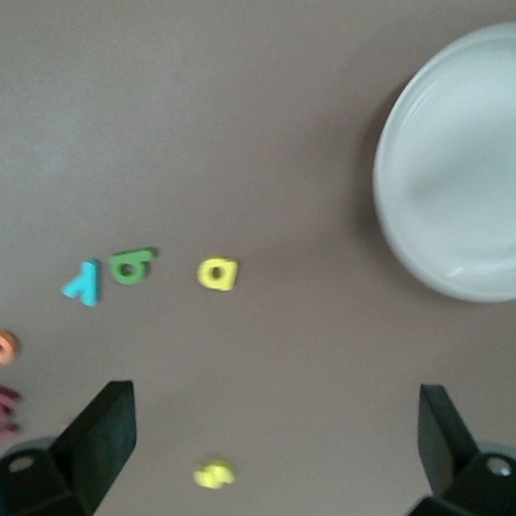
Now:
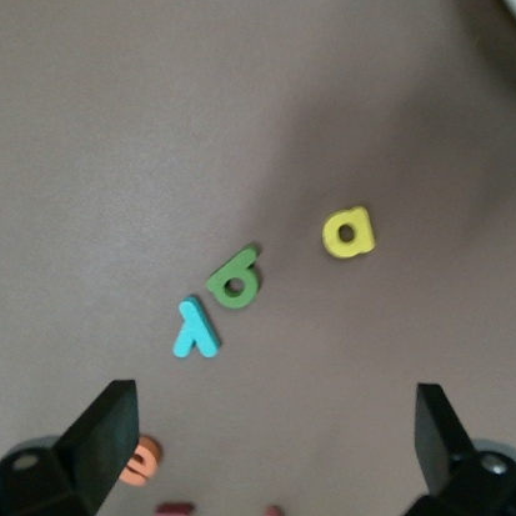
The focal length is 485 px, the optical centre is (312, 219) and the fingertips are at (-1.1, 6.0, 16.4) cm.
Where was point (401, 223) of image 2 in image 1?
[255, 282]
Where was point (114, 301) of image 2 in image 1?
[38, 235]
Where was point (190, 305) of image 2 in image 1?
[91, 266]
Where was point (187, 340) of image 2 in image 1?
[76, 287]
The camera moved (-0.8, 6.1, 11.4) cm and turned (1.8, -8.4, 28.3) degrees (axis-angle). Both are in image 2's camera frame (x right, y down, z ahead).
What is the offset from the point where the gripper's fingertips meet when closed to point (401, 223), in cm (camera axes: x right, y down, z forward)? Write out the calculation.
Match in image 1: (255, 282)
Lens distortion: small
Without the rotation = (255, 282) rotated by (-1.8, 8.4, -28.3) degrees = (364, 299)
Shift in y = 299 - 223 = 76 px
Pixels from centre = 299 - 219 = 80 px
Depth = (focal length × move down - pixels from centre × move ahead) / shift = (485 × 6.1 - 80 × 11.4) / 76 = (2958.5 - 912) / 76 = 2046.5 / 76 = 26.9 cm
Right of the camera = (x - centre x) × depth / focal length = (401 - 312) × 26.9 / 485 = 4.9 cm
Down from the camera = (y - centre y) × depth / focal length = (223 - 219) × 26.9 / 485 = 0.2 cm
Offset = (right, down, depth) - fingertips = (4.9, 0.2, 26.9) - (-1.1, 6.0, 16.4) = (6.0, -5.8, 10.5) cm
Between the fingers? no
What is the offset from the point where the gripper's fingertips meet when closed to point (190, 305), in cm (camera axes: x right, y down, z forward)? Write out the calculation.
Match in image 1: (91, 266)
Lens distortion: small
Without the rotation = (91, 266) rotated by (-1.8, 8.4, -28.3) degrees = (218, 357)
Shift in y = 357 - 305 = 52 px
Pixels from centre = 357 - 219 = 138 px
Depth = (focal length × move down - pixels from centre × move ahead) / shift = (485 × 6.1 - 138 × 11.4) / 52 = (2958.5 - 1573.2) / 52 = 1385.3 / 52 = 26.6 cm
Right of the camera = (x - centre x) × depth / focal length = (190 - 312) × 26.6 / 485 = -6.7 cm
Down from the camera = (y - centre y) × depth / focal length = (305 - 219) × 26.6 / 485 = 4.7 cm
Offset = (right, down, depth) - fingertips = (-6.7, 4.7, 26.6) - (-1.1, 6.0, 16.4) = (-5.6, -1.3, 10.2) cm
Between the fingers? no
